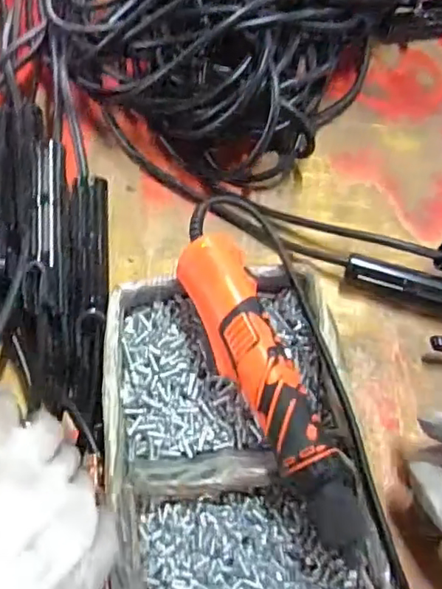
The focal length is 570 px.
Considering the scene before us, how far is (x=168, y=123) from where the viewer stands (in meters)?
0.583

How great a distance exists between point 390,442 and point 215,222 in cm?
25.0

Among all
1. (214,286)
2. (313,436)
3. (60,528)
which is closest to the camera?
(60,528)

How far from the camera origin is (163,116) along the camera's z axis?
23.05 inches

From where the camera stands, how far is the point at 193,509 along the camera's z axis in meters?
0.409

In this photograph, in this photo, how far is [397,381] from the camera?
0.498m

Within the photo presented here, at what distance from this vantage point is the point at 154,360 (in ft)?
1.501

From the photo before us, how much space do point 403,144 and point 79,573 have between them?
1.668ft

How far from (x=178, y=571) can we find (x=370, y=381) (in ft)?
0.701

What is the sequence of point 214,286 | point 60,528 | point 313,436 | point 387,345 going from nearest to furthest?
point 60,528 → point 313,436 → point 214,286 → point 387,345

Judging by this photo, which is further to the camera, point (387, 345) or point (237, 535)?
point (387, 345)

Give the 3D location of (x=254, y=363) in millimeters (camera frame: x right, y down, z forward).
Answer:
(22, 45, 396)

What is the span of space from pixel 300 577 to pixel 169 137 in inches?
16.21

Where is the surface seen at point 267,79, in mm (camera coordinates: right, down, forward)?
(43, -200, 511)

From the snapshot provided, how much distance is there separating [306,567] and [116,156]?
0.413 metres

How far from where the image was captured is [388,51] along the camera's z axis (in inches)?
27.40

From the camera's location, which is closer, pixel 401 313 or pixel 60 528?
pixel 60 528

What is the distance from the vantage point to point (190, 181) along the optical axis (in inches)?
22.51

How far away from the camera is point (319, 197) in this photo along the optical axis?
578mm

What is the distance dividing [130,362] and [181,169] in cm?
22.4

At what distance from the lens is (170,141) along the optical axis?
590mm

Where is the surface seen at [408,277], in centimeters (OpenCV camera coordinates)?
(16.6, -1.6, 51.1)

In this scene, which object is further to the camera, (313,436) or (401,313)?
(401,313)
